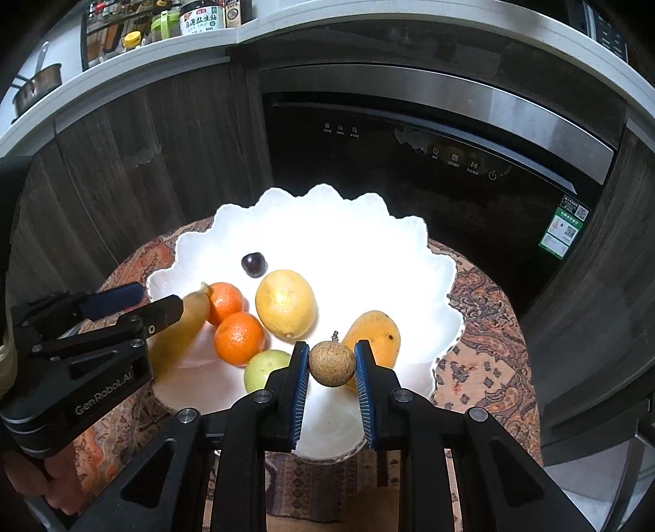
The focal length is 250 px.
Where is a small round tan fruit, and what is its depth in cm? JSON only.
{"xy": [330, 359], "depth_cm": 10.7}
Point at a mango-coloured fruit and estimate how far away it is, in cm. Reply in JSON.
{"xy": [285, 303], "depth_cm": 20.2}
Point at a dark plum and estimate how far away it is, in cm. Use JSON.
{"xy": [253, 263], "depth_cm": 27.2}
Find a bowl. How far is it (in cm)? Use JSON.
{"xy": [362, 259], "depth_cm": 27.1}
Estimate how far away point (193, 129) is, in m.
0.38
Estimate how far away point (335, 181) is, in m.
0.45
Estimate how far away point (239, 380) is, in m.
0.20
